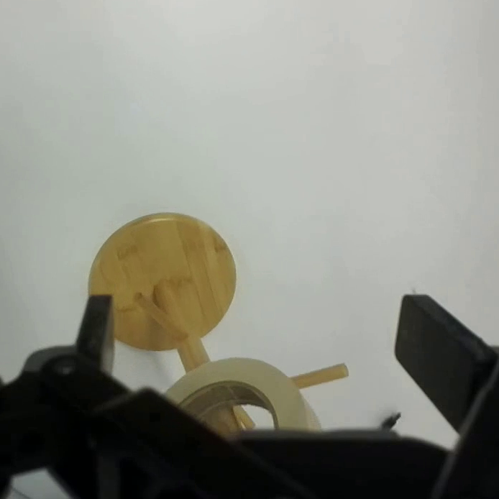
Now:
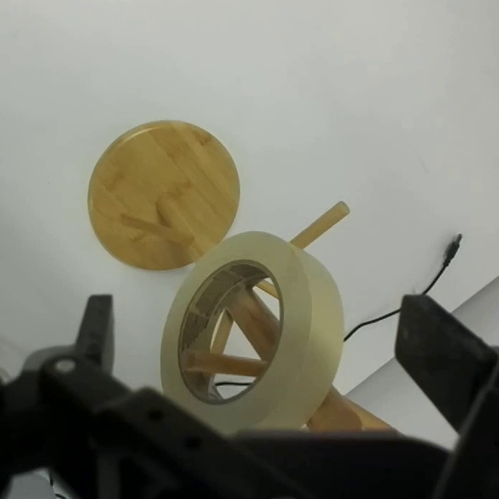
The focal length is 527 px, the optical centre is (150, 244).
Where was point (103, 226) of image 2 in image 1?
[99, 286]
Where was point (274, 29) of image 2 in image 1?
[313, 179]
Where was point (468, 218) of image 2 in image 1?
[411, 402]
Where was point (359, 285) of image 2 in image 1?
hidden
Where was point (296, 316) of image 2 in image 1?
hidden
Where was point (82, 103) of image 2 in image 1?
[128, 173]
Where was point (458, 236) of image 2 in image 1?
[397, 414]
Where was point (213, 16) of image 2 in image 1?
[269, 149]
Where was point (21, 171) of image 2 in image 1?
[48, 209]
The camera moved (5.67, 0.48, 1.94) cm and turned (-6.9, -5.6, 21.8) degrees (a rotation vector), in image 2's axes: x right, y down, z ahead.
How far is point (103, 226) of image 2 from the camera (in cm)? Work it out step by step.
Same point in image 1: (99, 286)
Lens distortion: small
Corrected for the turn = (99, 286) rotated by (6.9, 5.6, -21.8) degrees = (157, 230)
Disparity in x = 157 − 103 = 54 px
Pixels from centre = 157 − 150 = 7 px
Depth = (focal length × move right − pixels from centre × move ahead) / disparity = (527 × 5.67 − 7 × 1.94) / 54 = (2988.09 − 13.58) / 54 = 2974.51 / 54 = 55.1 cm
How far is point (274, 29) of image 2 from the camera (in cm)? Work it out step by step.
Same point in image 1: (313, 179)
Lens distortion: small
Corrected for the turn = (313, 179) rotated by (6.9, 5.6, -21.8) degrees = (325, 41)
Disparity in x = 325 − 274 = 51 px
Pixels from centre = 325 − 150 = 175 px
Depth = (focal length × move right − pixels from centre × move ahead) / disparity = (527 × 5.67 − 175 × 1.94) / 51 = (2988.09 − 339.5) / 51 = 2648.59 / 51 = 51.9 cm
